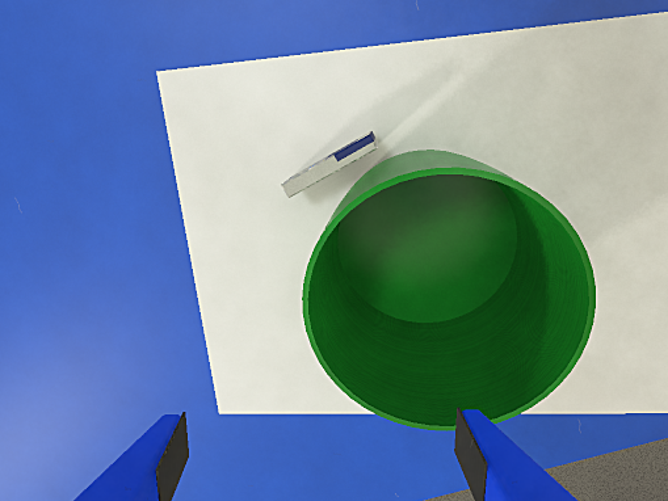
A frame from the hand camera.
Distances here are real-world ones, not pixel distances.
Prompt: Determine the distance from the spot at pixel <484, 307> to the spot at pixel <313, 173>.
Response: 13.3 centimetres

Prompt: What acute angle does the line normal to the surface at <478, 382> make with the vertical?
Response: 89 deg

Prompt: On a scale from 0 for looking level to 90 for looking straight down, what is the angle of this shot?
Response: 71 deg

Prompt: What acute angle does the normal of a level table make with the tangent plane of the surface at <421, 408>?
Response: 0 deg

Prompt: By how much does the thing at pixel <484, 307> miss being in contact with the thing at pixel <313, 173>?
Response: 0.8 centimetres

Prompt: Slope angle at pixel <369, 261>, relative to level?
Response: 0 deg

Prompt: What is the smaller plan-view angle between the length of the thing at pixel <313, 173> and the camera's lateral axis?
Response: 30 deg

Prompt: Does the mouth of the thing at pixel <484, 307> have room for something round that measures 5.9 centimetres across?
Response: yes

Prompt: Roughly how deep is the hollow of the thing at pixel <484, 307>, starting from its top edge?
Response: 9.5 centimetres

